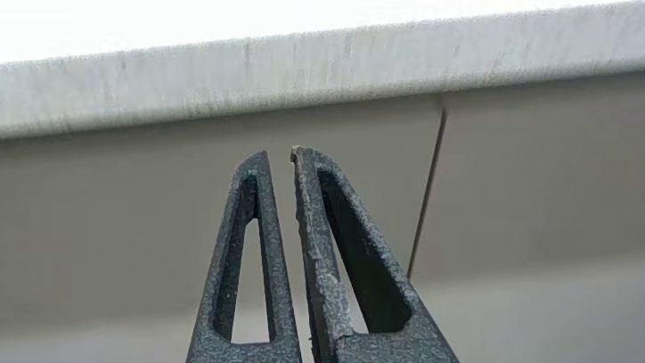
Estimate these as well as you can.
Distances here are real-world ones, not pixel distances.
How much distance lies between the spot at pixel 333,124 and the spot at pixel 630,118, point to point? ~0.173 metres
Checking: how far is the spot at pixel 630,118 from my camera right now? The spot at pixel 630,118 sits about 0.347 metres away.
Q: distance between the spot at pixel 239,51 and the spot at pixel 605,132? I get 0.230 metres.
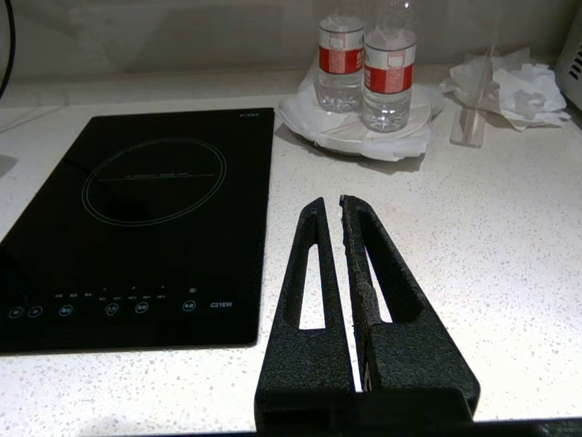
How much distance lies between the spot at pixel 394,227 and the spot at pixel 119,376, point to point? ~0.311 metres
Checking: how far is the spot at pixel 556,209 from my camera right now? The spot at pixel 556,209 sits about 0.445 metres away.
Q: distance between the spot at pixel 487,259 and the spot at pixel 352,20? I get 0.338 metres.
